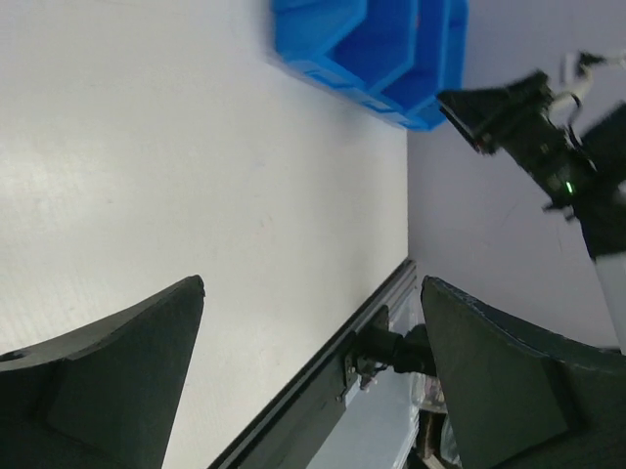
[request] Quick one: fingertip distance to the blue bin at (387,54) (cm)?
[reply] 43.8 centimeters
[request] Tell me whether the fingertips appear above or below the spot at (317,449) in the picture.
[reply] above
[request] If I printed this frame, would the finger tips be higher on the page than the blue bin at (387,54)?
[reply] no
